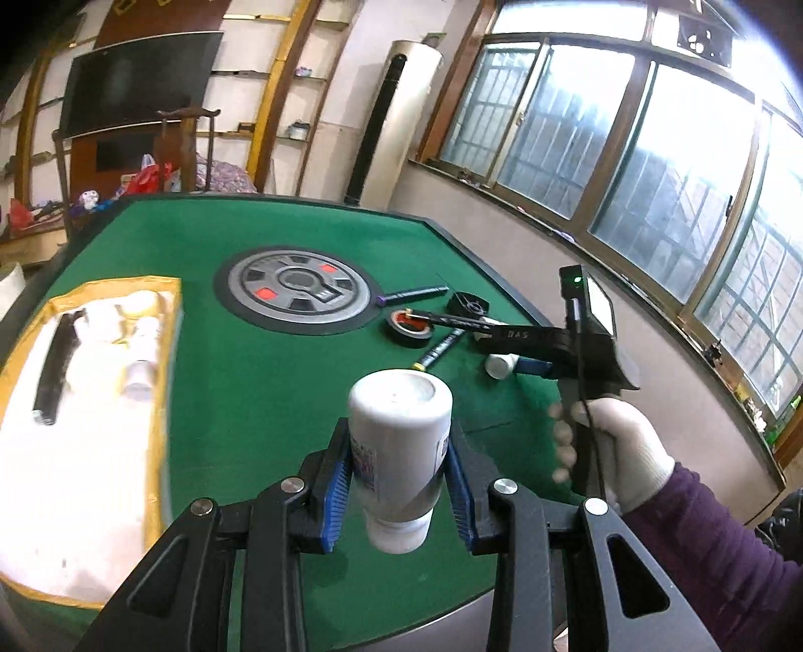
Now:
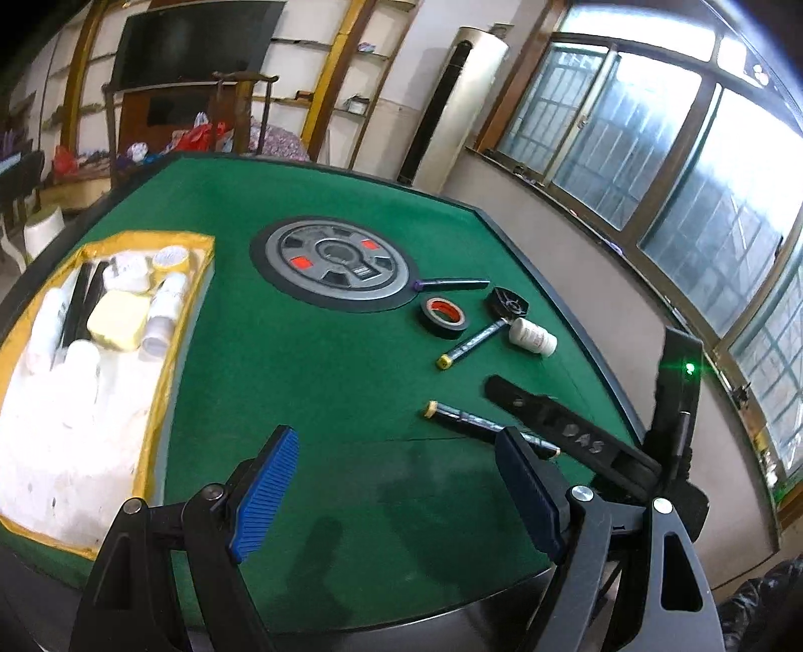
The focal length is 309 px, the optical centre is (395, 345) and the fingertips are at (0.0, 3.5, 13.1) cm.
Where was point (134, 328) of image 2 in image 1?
[116, 375]
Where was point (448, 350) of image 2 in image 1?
[419, 358]
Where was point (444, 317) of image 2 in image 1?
[410, 327]
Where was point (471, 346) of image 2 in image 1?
[440, 351]
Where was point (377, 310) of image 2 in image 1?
[345, 330]
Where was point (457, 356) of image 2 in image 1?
[429, 363]
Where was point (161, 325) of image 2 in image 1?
[141, 370]
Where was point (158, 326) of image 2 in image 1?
[139, 371]
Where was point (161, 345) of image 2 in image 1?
[144, 389]
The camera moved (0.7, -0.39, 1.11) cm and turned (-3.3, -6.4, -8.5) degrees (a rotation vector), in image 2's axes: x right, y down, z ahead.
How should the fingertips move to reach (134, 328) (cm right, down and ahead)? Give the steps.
In image 1: (116, 375)
Lens distortion: too large to triangulate
Depth by eye ~ 18.1 cm
Right of the camera ~ -20.9 cm
Down from the camera ~ -1.4 cm
Offset = (right, down, depth) - fingertips = (-20.9, -1.4, 18.1) - (0.0, 3.5, 13.1) = (-20.9, -4.9, 5.0) cm
Between the fingers? no
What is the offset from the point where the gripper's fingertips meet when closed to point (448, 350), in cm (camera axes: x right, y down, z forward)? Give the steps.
In image 1: (419, 358)
Lens distortion: small
Corrected for the turn = (419, 358) rotated by (3.3, 6.4, 8.5) degrees = (453, 346)
Parallax in x = 453 - 448 = 5 px, too small to triangulate
Depth by eye ~ 33.2 cm
Right of the camera = (x - centre x) * depth / focal length = (448 - 395) * 33.2 / 309 = 5.7 cm
Down from the camera = (y - centre y) * depth / focal length = (350 - 345) * 33.2 / 309 = 0.5 cm
Offset = (right, down, depth) - fingertips = (5.7, 0.5, 33.2) - (0.0, 3.5, 13.1) = (5.7, -3.0, 20.1) cm
Between the fingers? no
